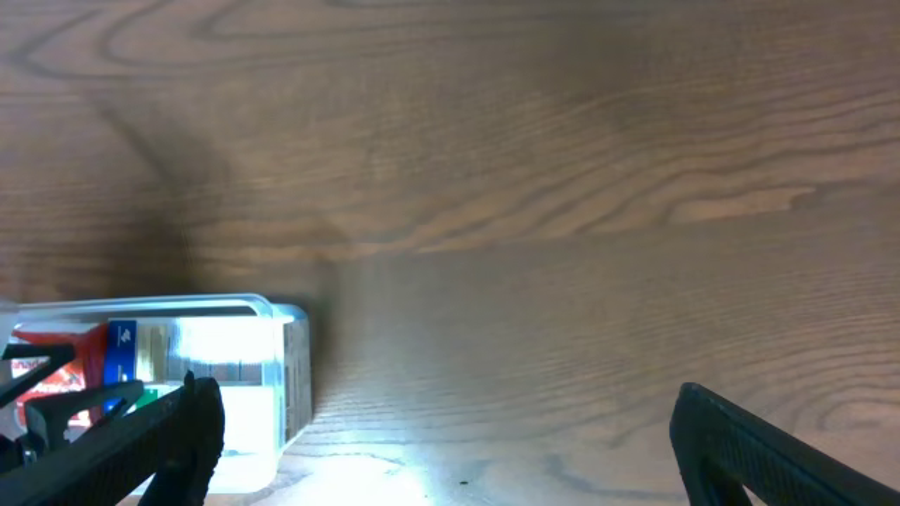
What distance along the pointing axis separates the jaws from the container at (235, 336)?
0.241 m.
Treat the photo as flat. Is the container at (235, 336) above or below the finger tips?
Above.
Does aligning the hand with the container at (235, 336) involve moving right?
No.
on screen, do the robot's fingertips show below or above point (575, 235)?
Below.
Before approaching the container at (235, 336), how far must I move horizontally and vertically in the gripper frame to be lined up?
Left: 0.177 m; down: 0.150 m.
